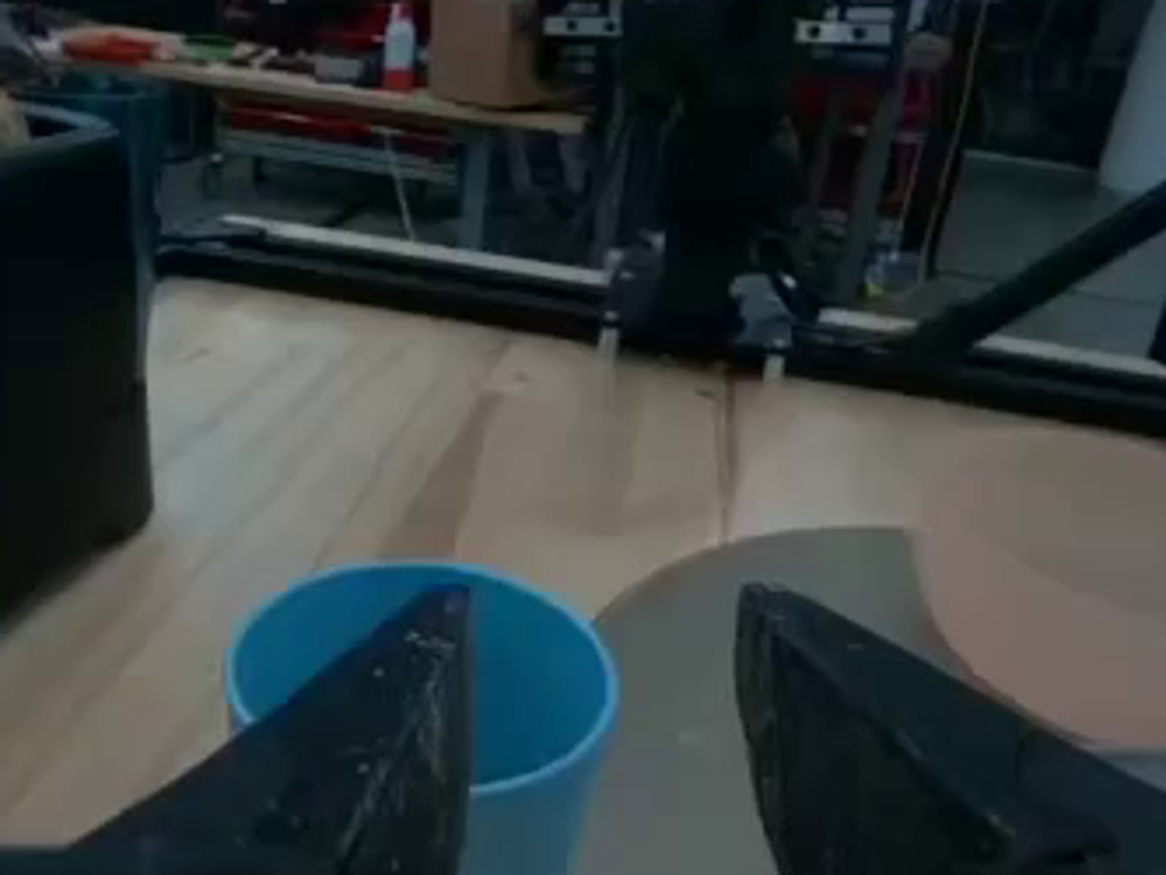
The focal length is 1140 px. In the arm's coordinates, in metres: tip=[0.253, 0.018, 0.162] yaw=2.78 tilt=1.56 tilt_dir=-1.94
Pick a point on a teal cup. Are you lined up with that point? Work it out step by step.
Teal cup: pixel (547, 687)
Where the gripper would land, going straight down: below the picture
Offset right in the picture ≈ 0.008 m
Offset up in the picture ≈ 0.123 m
Picture right, in the arm's axes = (cos(yaw), sin(yaw)) = (cos(2.78), sin(2.78)) = (-0.935, 0.354)
Picture up, in the arm's axes = (-sin(yaw), cos(yaw)) = (-0.354, -0.935)
Move = offset right × picture right + offset up × picture up = 0.008 × (-0.935, 0.354) + 0.123 × (-0.354, -0.935) = (-0.051, -0.112) m
Goal = tip + move = (0.253, 0.018) + (-0.051, -0.112) = (0.202, -0.094) m
Distance to move = √((-0.051)² + (-0.112)²) = 0.123 m
Lined up (within 0.02 m)? 0.123 ≥ 0.02, so no
